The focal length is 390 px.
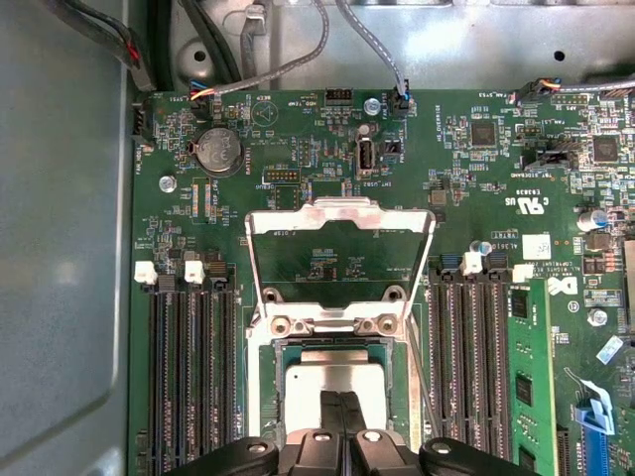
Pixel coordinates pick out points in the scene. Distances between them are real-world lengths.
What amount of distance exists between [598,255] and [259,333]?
16.0 cm

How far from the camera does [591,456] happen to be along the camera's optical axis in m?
0.170

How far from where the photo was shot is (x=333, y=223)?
0.589 feet

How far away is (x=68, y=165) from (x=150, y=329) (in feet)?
0.247

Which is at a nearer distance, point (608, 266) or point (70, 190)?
point (70, 190)

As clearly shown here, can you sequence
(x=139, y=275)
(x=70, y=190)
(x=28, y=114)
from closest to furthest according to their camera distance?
(x=28, y=114) → (x=70, y=190) → (x=139, y=275)

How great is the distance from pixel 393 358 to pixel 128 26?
7.60 inches

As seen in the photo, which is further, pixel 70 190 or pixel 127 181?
pixel 127 181

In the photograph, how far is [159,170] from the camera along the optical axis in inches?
7.08

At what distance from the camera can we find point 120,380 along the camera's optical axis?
0.168 metres

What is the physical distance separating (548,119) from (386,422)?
6.23 inches

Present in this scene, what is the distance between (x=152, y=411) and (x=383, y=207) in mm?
136

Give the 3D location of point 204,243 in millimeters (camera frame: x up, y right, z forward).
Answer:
(0, -51, 178)

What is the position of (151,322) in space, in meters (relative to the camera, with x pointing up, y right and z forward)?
(-0.035, -0.073, 0.171)

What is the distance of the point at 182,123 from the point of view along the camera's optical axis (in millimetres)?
181

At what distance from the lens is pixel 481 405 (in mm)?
170

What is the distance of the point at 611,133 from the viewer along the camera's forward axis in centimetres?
18.4

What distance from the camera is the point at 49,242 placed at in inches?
4.97

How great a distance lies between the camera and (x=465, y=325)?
0.173 metres

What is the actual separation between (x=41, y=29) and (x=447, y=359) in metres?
0.195

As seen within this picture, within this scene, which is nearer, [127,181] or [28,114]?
[28,114]

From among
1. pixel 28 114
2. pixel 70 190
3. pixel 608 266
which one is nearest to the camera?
pixel 28 114

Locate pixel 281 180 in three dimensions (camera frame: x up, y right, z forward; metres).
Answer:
(0.028, -0.017, 0.180)
